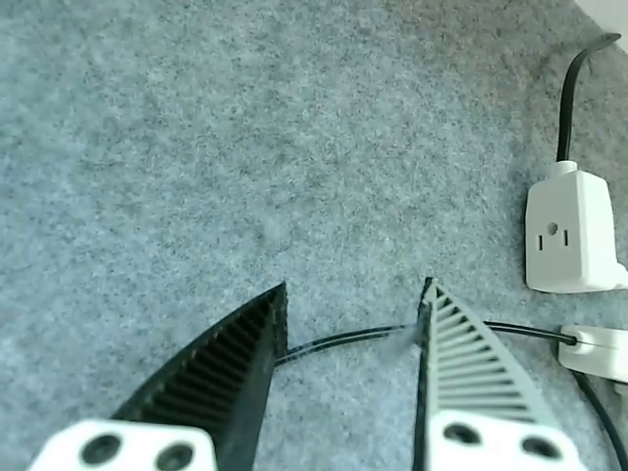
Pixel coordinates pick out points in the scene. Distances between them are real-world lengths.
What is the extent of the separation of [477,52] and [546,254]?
0.329ft

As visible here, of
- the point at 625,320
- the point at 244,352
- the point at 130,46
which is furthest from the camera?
the point at 625,320

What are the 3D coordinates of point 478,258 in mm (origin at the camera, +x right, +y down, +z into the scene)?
(70, 10, 189)

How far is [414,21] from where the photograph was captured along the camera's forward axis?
20.1cm

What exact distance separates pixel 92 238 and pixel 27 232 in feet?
0.057

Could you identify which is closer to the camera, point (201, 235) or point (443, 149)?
point (201, 235)

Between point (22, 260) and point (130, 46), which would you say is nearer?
point (22, 260)

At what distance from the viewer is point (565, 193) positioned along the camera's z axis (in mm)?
184

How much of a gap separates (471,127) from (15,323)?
7.42 inches

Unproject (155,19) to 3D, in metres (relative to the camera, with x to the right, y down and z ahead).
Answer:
(-0.056, -0.076, 0.157)

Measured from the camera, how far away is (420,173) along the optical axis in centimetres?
18.6

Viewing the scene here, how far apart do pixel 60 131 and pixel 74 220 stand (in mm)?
28

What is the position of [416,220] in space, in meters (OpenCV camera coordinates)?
(0.042, -0.006, 0.181)

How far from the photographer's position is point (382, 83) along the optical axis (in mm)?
188

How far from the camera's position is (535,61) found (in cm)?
22.6

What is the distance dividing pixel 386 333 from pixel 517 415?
87 mm

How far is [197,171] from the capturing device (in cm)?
15.2

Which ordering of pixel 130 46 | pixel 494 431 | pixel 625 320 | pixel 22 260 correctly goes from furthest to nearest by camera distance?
pixel 625 320, pixel 130 46, pixel 22 260, pixel 494 431

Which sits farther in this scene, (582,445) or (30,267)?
(582,445)

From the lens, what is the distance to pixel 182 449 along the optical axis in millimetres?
71

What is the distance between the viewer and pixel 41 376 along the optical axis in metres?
0.125

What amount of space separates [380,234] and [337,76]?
67 mm

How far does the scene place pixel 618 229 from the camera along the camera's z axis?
22.5 centimetres
